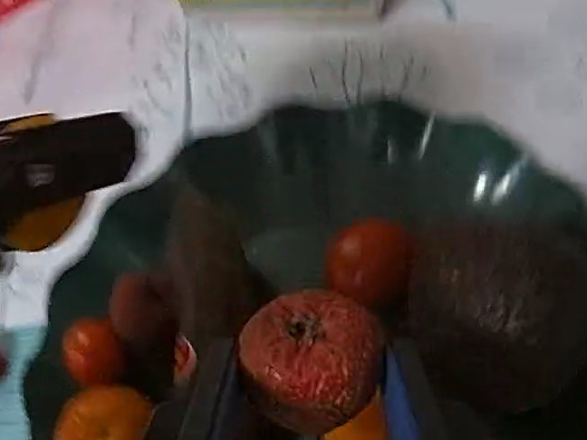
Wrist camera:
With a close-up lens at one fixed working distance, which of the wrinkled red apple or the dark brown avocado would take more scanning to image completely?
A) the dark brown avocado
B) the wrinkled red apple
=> A) the dark brown avocado
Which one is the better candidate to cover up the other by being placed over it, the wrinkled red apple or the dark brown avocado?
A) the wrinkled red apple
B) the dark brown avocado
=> B) the dark brown avocado
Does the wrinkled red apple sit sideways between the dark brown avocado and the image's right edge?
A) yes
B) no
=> B) no
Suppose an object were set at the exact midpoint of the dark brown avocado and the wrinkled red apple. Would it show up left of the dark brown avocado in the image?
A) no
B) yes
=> B) yes
